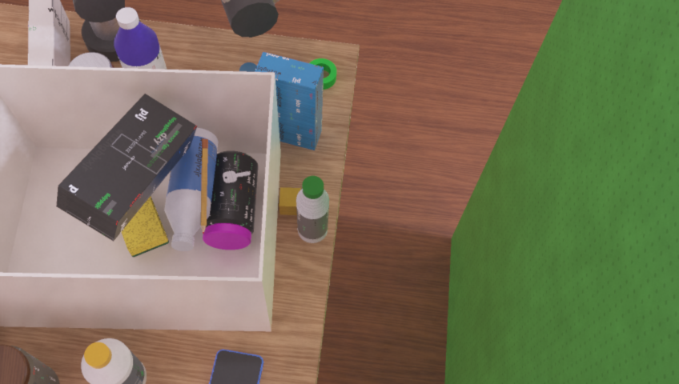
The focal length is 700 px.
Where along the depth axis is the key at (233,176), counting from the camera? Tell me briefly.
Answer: From where the picture was taken, the key at (233,176) is about 40.8 inches away.
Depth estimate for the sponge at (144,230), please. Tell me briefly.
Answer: The range from the camera to the sponge at (144,230) is 41.2 inches.
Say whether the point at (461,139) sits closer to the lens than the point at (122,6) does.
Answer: no
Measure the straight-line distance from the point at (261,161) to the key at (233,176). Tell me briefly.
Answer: As the crow flies, the point at (261,161) to the key at (233,176) is 4.4 inches.
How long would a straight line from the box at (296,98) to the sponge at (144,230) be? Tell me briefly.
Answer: The 3D distance between the box at (296,98) and the sponge at (144,230) comes to 11.8 inches.
